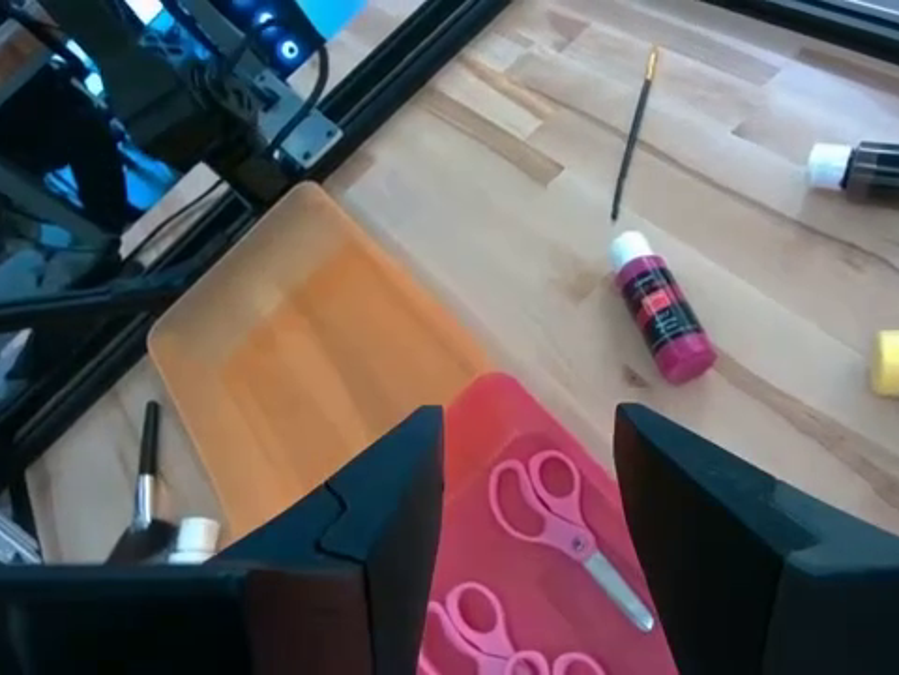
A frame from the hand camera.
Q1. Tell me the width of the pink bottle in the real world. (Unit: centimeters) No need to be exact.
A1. 3

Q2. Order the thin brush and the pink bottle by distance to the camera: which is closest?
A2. pink bottle

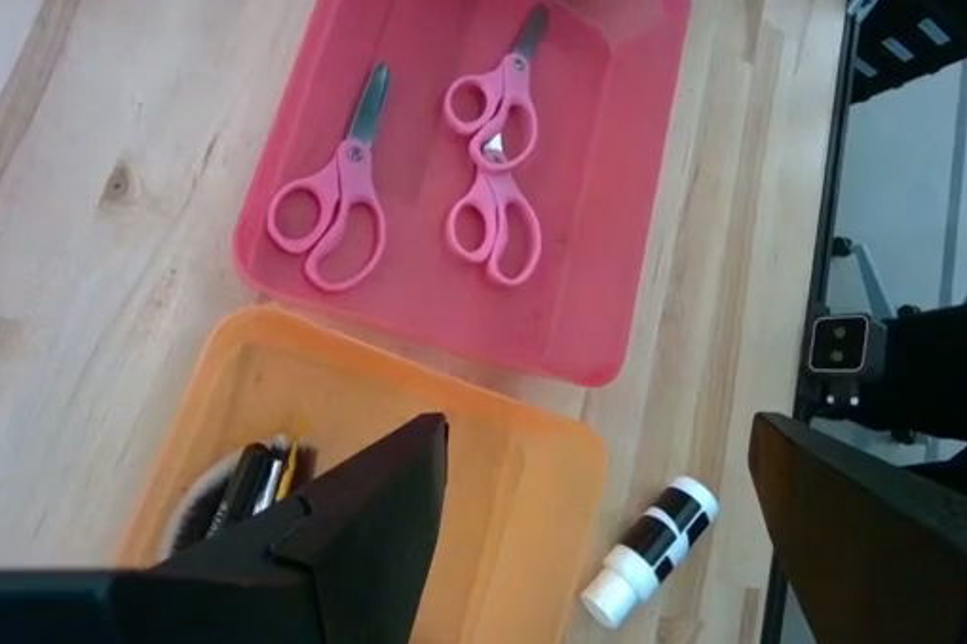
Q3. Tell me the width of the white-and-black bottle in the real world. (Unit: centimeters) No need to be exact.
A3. 3

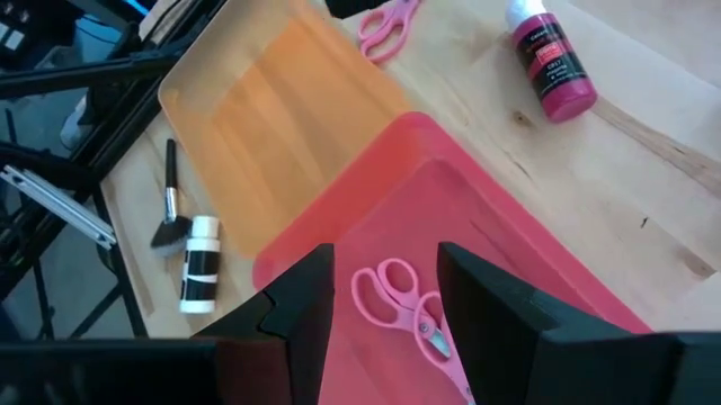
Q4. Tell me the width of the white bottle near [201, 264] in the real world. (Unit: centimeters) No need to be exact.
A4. 4

